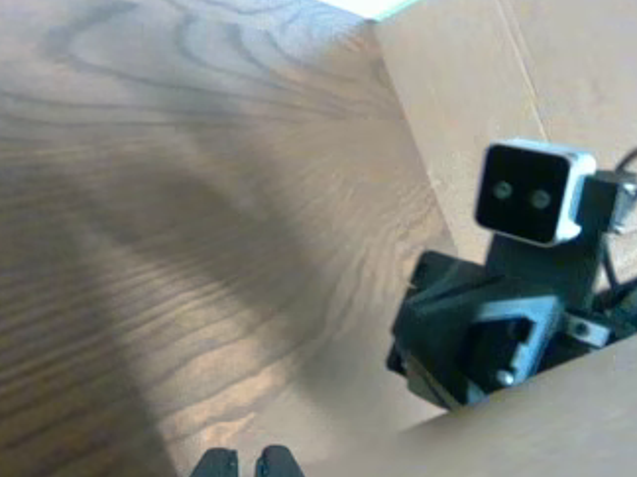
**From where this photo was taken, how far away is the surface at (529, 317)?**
27.1 centimetres

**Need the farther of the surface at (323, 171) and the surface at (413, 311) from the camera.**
the surface at (323, 171)

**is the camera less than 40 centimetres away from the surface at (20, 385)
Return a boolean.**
true

